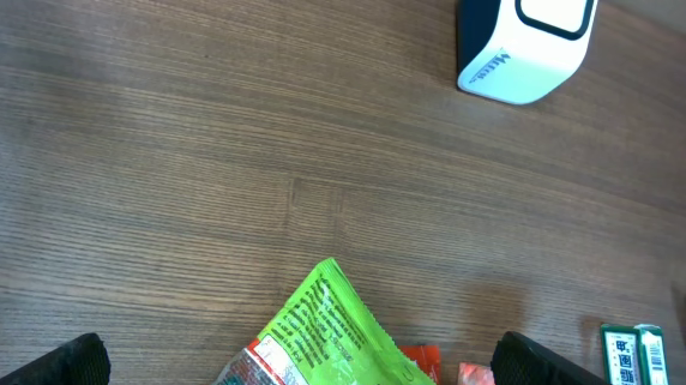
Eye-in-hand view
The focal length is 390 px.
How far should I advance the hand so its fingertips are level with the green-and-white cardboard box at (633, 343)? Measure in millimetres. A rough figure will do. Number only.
150

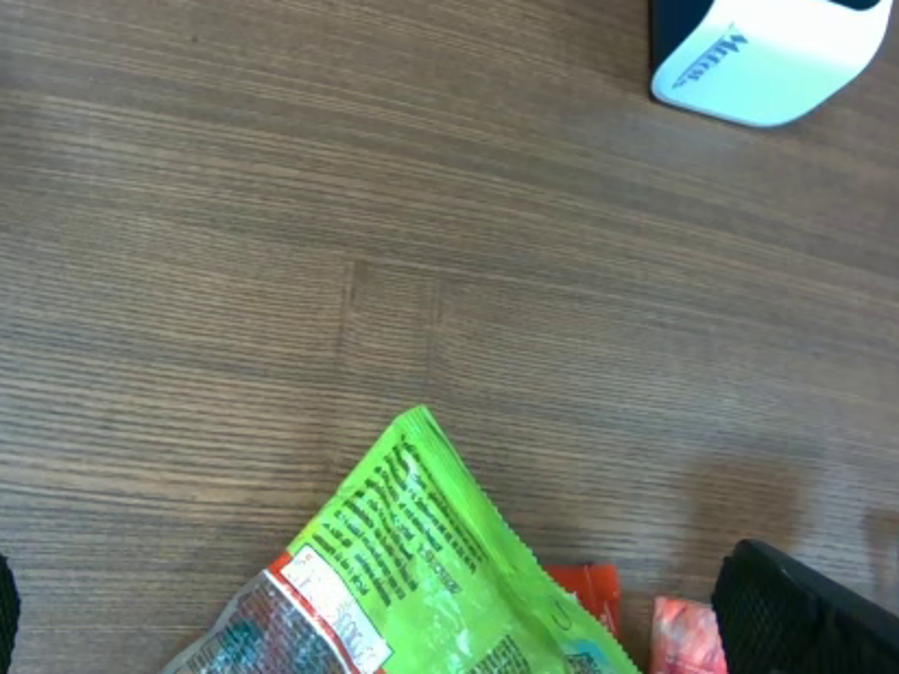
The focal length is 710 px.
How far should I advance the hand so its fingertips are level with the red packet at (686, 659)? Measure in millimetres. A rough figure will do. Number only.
106

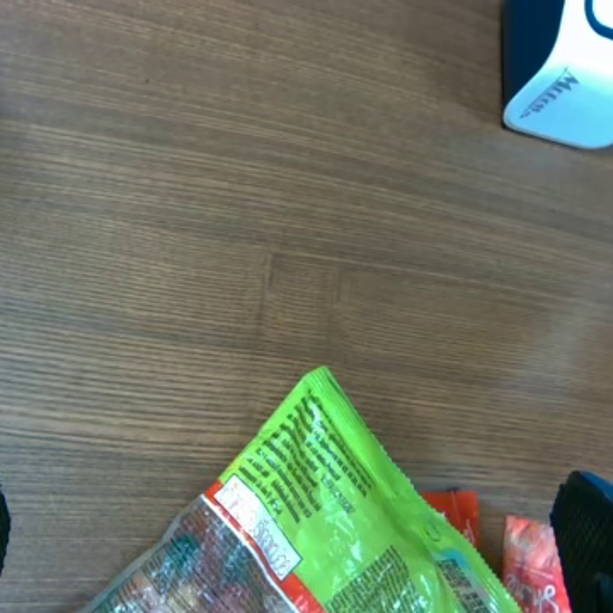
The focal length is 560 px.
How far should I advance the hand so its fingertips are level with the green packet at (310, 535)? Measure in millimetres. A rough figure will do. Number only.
91

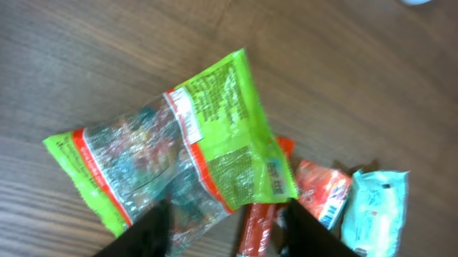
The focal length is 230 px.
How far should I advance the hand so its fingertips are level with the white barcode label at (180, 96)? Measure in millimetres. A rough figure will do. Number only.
100

